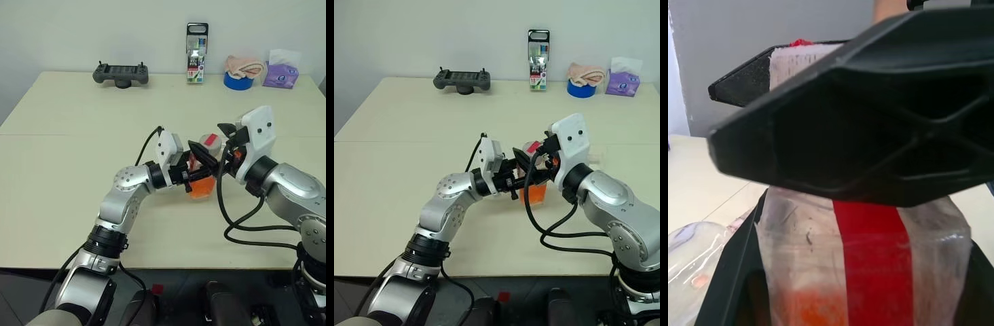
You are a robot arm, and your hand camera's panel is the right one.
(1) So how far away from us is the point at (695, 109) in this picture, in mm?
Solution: The depth is 806 millimeters.
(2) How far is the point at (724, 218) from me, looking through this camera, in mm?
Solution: Roughly 355 millimeters from the viewpoint.
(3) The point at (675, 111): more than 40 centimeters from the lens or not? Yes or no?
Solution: Yes.
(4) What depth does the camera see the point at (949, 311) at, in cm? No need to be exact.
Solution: That's 6 centimeters.
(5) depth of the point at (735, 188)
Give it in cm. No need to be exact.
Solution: Somewhere near 44 centimeters.
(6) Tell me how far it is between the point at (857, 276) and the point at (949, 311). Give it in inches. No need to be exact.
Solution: 1 inch
